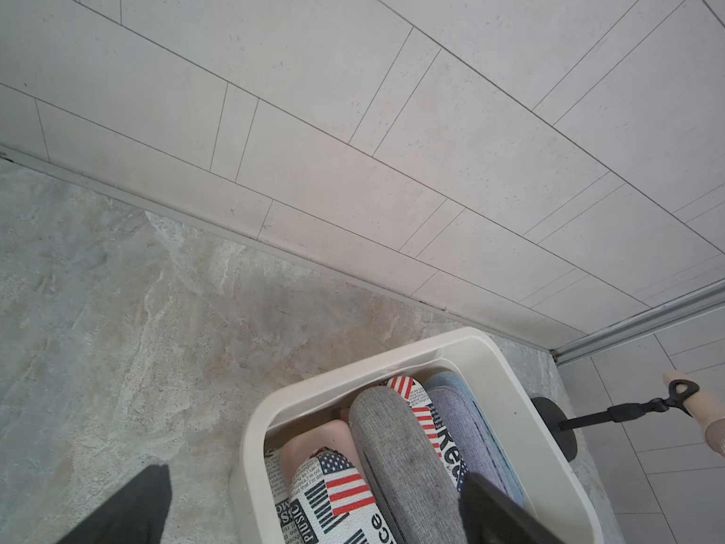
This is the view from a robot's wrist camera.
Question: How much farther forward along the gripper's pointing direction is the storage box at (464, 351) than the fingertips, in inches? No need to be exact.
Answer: Looks like 10 inches.

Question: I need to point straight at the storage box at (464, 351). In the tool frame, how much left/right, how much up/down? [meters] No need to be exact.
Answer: Shift 0.17 meters right and 0.14 meters down.

